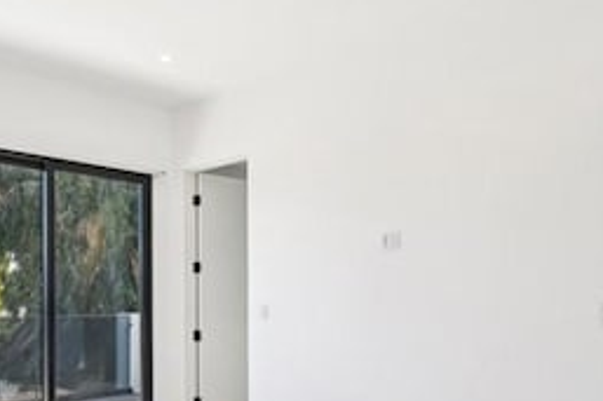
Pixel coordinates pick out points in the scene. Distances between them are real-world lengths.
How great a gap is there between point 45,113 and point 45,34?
89 centimetres

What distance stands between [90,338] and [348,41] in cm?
299

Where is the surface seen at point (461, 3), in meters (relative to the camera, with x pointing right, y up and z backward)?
(0.83, 1.06, -4.05)

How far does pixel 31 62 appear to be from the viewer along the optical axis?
456 cm

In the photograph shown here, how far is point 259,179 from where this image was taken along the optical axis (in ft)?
17.0

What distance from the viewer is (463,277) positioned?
4.10 m

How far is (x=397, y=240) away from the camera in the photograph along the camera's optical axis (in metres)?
4.40

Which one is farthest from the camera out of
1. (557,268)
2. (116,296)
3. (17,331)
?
(116,296)

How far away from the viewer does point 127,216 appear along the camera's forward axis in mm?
5564

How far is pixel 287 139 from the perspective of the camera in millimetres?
5080

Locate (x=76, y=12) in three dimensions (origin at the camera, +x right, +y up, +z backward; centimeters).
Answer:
(-136, 110, -384)

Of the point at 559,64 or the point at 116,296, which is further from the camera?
the point at 116,296

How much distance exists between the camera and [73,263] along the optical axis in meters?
4.99

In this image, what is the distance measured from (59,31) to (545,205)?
3.06 metres

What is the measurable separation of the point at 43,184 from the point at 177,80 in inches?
52.3

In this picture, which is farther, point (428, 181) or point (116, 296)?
point (116, 296)

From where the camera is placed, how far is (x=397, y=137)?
14.8 feet

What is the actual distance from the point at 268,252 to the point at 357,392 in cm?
129

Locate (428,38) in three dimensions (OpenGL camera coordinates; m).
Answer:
(0.73, 0.97, -4.42)

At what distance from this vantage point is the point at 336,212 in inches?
186

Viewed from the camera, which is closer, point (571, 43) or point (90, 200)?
point (571, 43)

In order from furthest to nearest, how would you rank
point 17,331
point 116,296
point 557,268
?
1. point 116,296
2. point 17,331
3. point 557,268

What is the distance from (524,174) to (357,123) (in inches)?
47.0
